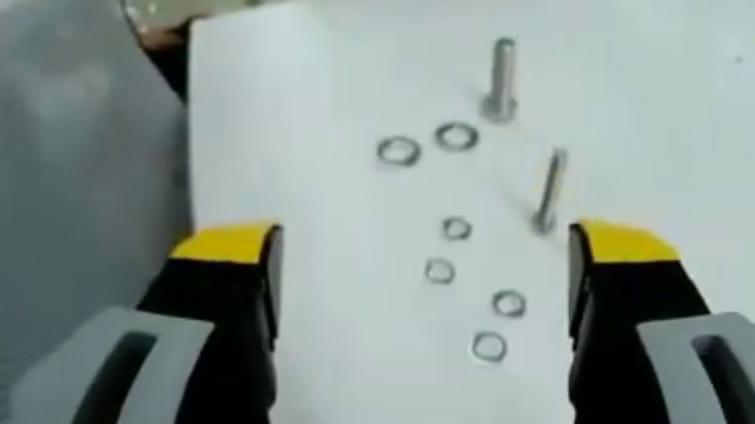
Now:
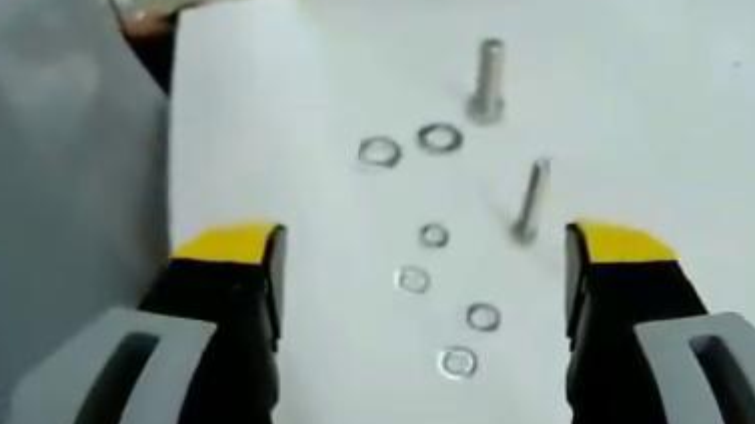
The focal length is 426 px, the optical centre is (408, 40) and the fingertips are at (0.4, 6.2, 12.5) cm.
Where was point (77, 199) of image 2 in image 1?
[98, 205]
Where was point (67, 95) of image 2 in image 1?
[83, 104]
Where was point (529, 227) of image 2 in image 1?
[548, 218]
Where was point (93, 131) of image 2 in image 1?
[109, 140]
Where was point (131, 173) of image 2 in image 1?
[148, 180]
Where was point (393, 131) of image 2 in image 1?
[411, 130]
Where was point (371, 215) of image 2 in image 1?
[393, 211]
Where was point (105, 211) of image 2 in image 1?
[126, 217]
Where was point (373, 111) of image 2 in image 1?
[388, 112]
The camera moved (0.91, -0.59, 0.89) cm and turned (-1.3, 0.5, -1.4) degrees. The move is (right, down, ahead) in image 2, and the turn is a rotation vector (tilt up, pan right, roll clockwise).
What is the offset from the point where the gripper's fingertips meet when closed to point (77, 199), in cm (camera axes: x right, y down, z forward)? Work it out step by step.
In image 1: (98, 205)
Lens distortion: too large to triangulate
Depth ~ 18.6 cm
Right of the camera ~ -20.1 cm
Down from the camera ~ 9.6 cm
From the fingertips = (right, down, depth) - fingertips = (-20.1, 9.6, 18.6) - (0.4, 6.2, 12.5) = (-20.5, 3.4, 6.1) cm
Is that point where the fingertips would close? no
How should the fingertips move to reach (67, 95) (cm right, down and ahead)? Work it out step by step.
In image 1: (83, 104)
Lens distortion: too large to triangulate
Depth ~ 22.0 cm
Right of the camera ~ -23.3 cm
Down from the camera ~ 3.7 cm
From the fingertips = (right, down, depth) - fingertips = (-23.3, 3.7, 22.0) - (0.4, 6.2, 12.5) = (-23.7, -2.5, 9.5) cm
Is that point where the fingertips would close? no
